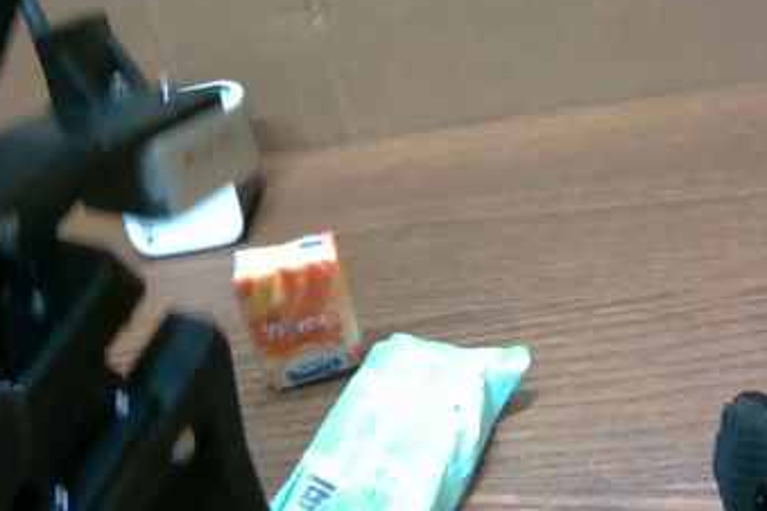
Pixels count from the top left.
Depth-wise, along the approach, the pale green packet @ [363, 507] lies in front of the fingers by 5.1 inches.
